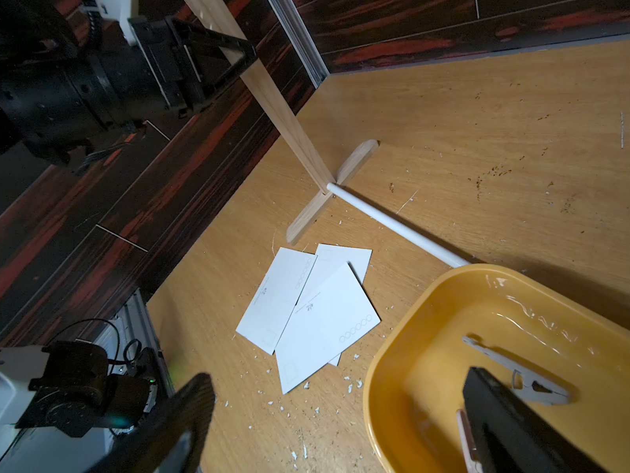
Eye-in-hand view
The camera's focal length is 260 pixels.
Query: Estimate how far the spot at 206,25 lies from the spot at 475,342 in the physical scene. Measure in m.
Result: about 0.371 m
Query: How much distance separates the camera from the spot at 514,91? Measure in m.
Result: about 0.361 m
Query: Compute the norm of the vector from the spot at 232,276 to the spot at 552,277. Measure in m.
Result: about 0.460 m
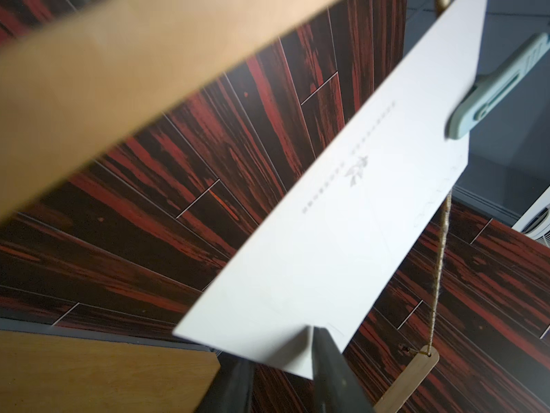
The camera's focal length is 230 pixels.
Query: Estimate how far the spot at 122,196 lies from the spot at 304,210 in the physical scene. Measure in m.
Result: about 0.388 m
Query: How much distance separates the camera from the spot at 304,210? Measure in m.
Result: about 0.072 m
Query: Compute the norm of the vector from the spot at 187,375 to the spot at 135,273. Measure in m.
Result: about 0.305 m
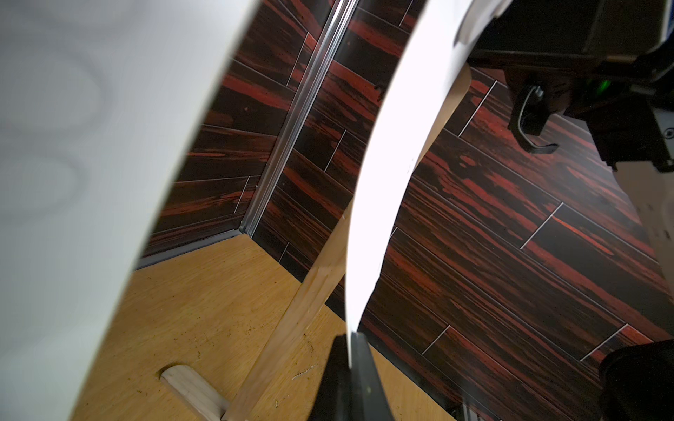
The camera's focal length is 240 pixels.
Query: Estimate how far the spot at 412,234 lies from the spot at 483,389 in the physical scene. Measure in m.
Result: about 0.381 m
Query: How much distance separates the camera from the spot at 603,192? Measure in m.
Result: about 0.417 m
Query: Compute the norm of the vector from the spot at 603,192 to the spot at 552,236. Measure in m.
Result: about 0.103 m
